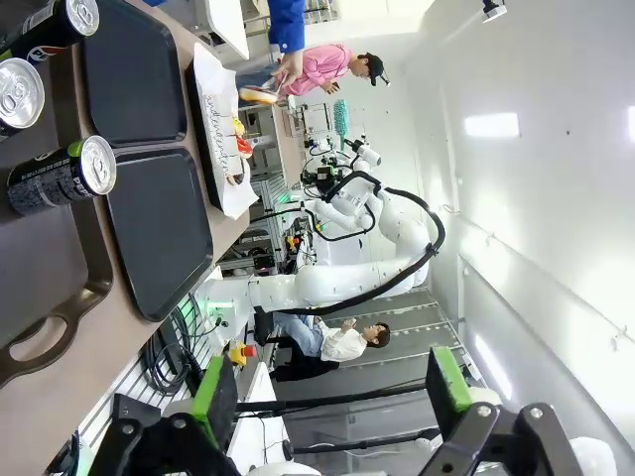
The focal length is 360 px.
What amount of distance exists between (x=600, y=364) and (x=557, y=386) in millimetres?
629

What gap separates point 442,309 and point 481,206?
1980 mm

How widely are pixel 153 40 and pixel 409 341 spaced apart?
4.574 metres

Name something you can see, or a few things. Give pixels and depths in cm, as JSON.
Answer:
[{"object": "cans", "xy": [63, 178], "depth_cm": 23.9}, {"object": "handle cut-out", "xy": [35, 347], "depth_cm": 26.6}]

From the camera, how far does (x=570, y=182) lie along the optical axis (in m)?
2.040

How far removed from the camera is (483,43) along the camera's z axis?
271.9 centimetres

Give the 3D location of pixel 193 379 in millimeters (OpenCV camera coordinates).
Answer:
(-328, 363, 874)

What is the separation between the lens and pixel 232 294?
1.090 metres

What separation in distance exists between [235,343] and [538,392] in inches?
109.72

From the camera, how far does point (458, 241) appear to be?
13.275ft

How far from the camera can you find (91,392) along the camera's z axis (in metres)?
0.338

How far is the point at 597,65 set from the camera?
1.510m

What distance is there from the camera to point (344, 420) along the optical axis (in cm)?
380.1

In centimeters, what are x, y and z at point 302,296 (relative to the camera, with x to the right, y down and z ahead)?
(-4.5, 15.7, 105.6)

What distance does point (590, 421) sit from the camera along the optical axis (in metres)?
1.820

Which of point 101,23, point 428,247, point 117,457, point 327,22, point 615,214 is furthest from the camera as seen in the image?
point 327,22

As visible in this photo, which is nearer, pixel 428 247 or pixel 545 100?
pixel 428 247

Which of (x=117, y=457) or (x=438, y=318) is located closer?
(x=117, y=457)
